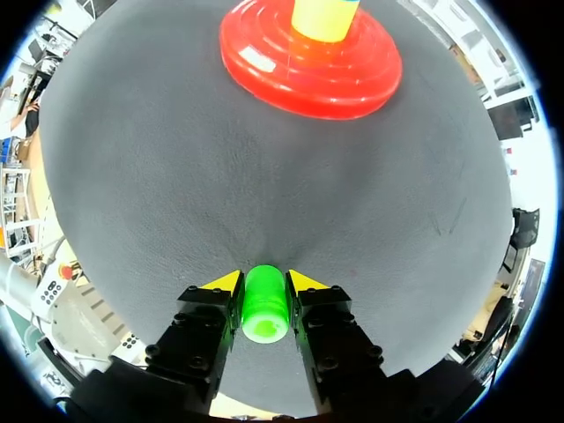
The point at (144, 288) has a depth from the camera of 135 mm.
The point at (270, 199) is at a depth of 129 mm.
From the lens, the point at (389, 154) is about 126 mm away.
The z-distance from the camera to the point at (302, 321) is 70 mm.
